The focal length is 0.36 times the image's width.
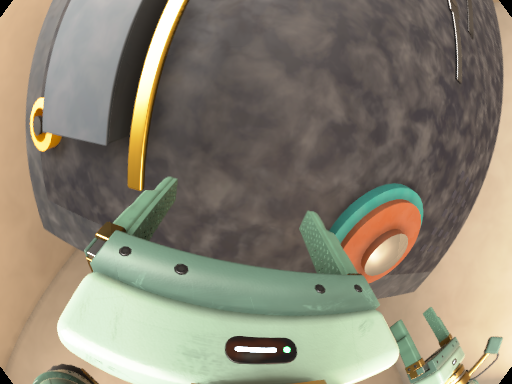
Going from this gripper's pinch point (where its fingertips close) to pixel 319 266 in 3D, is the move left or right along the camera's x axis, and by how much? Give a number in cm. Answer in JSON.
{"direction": "right", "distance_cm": 5.4}

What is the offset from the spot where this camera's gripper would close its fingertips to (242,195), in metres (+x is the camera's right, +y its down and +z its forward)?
(-0.006, -0.007, 0.091)

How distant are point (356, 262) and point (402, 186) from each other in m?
0.15

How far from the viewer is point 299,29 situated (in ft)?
0.51

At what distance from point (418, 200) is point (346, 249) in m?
0.17

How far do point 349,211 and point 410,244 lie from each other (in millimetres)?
193

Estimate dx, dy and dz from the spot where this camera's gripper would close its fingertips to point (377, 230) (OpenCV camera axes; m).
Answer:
(0.204, 0.050, 0.096)

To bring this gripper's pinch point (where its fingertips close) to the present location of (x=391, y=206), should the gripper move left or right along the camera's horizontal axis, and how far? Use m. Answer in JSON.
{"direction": "right", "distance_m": 0.218}

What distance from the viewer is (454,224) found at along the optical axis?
0.33 metres

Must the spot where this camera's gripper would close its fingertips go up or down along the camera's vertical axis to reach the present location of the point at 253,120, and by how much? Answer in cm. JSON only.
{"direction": "up", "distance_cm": 9.3}

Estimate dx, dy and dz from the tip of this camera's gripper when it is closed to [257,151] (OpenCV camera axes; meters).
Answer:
(0.013, -0.060, 0.067)

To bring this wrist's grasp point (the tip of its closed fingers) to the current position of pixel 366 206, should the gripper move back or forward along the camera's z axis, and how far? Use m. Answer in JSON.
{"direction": "forward", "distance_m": 0.091}

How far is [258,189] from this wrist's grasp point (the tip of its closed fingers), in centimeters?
9.1

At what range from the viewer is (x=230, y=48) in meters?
0.16

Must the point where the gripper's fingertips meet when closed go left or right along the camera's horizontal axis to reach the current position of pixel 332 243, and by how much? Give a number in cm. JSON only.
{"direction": "right", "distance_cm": 6.4}

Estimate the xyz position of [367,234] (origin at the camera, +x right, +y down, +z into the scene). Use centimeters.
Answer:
(17.3, 6.6, 24.9)

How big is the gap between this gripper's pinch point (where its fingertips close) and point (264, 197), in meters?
0.10

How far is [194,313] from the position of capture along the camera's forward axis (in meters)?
0.04

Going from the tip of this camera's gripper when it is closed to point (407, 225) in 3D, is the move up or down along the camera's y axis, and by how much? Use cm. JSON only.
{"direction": "down", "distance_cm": 4.9}

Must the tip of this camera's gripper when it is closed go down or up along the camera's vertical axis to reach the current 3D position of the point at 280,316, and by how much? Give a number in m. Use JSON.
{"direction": "down", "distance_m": 0.027}
